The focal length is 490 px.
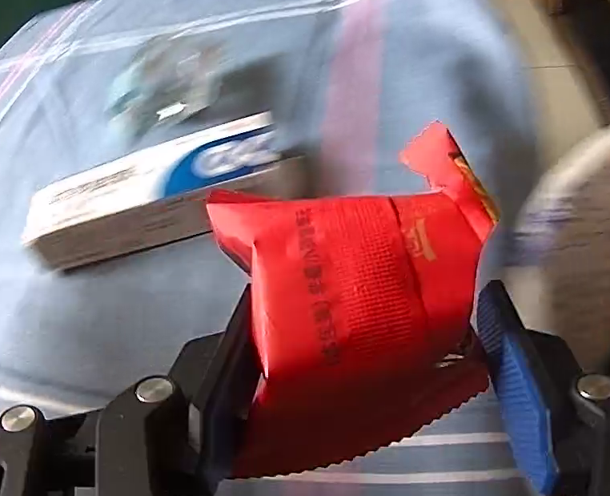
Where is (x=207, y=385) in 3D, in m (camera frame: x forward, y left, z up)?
(0.085, 0.018, -0.025)

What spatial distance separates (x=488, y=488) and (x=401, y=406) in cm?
7.2

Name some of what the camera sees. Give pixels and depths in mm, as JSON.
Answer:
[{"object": "red snack packet", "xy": [362, 284], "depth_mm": 97}]

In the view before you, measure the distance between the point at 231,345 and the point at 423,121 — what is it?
18.7cm

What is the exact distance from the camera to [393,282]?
9.8 centimetres

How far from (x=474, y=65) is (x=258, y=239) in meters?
0.217

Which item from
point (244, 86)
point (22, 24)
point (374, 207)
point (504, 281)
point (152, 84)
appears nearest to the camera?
point (374, 207)

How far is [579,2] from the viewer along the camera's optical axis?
108.2 cm

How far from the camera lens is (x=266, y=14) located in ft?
1.156

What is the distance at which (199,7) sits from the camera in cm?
39.3

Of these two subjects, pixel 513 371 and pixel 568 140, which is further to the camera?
pixel 568 140

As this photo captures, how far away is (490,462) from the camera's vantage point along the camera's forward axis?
0.480 feet

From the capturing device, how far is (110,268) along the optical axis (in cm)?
23.4

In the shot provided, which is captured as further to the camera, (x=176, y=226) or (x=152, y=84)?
(x=152, y=84)

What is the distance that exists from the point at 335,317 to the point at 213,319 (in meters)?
0.121

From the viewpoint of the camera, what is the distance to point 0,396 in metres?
0.204

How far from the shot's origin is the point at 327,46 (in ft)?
1.006

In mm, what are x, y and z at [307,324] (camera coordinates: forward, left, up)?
(94, 0, -15)
